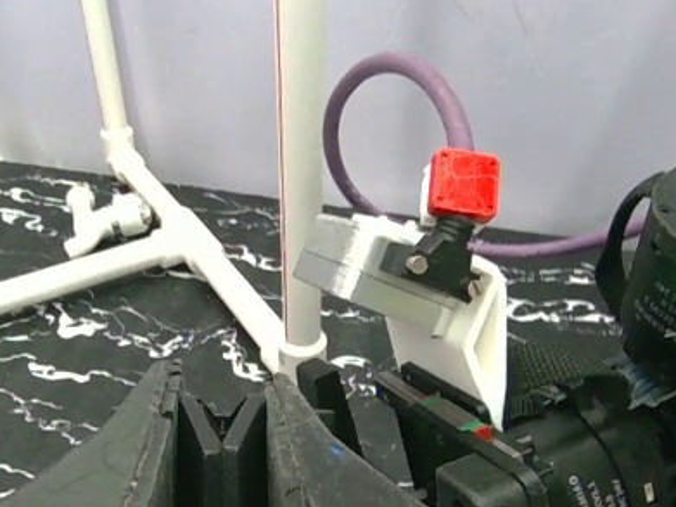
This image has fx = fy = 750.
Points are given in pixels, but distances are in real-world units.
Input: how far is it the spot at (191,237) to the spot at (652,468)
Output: 47.3 cm.
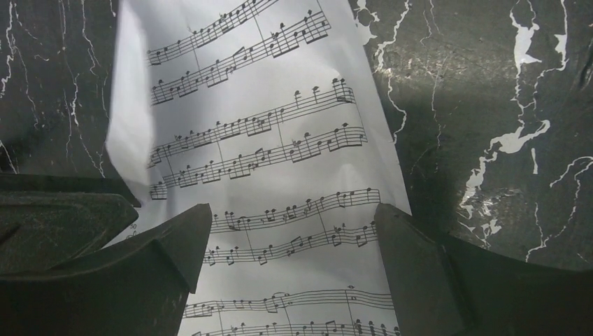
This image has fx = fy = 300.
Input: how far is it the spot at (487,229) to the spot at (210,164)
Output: 14.7 cm.
